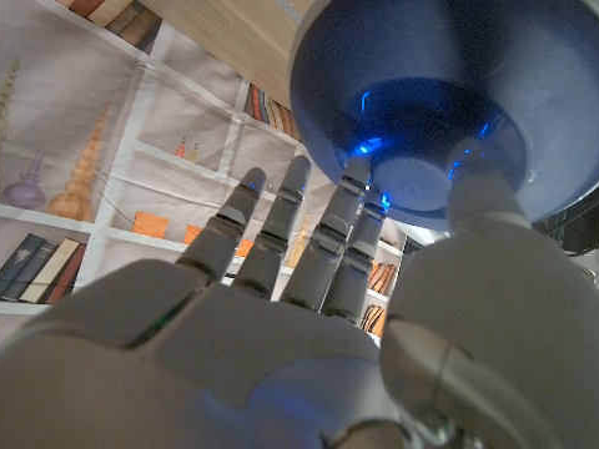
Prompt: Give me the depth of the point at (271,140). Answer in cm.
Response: 72 cm

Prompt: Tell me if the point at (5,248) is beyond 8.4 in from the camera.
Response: yep

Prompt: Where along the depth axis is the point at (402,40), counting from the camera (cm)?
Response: 10 cm

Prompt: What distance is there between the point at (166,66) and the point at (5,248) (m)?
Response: 0.39 m

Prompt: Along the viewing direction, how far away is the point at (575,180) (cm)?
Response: 11 cm

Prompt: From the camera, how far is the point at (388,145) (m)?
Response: 0.13 m

